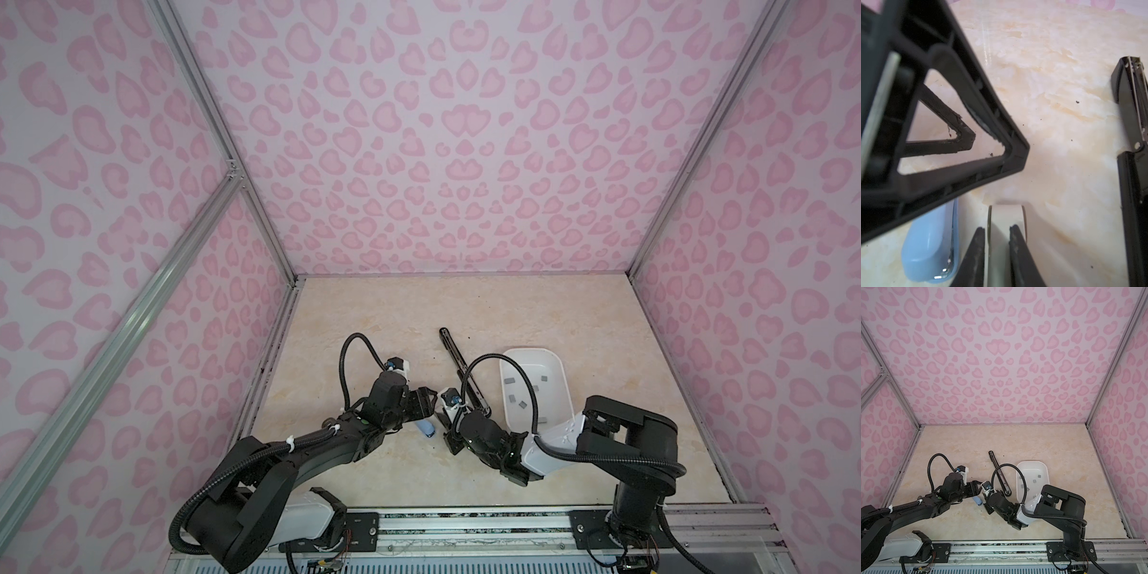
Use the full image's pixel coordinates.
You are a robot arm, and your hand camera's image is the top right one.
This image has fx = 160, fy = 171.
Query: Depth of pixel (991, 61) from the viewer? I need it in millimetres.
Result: About 276mm.
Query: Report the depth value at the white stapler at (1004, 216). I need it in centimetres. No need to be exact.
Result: About 11cm from the camera.
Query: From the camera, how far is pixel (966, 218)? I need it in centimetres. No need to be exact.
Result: 14cm, roughly.
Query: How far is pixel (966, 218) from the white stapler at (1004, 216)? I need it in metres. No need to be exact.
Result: About 0.05m apart.
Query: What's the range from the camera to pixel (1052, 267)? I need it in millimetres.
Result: That's 116mm.
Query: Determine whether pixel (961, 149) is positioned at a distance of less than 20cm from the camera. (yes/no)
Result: yes
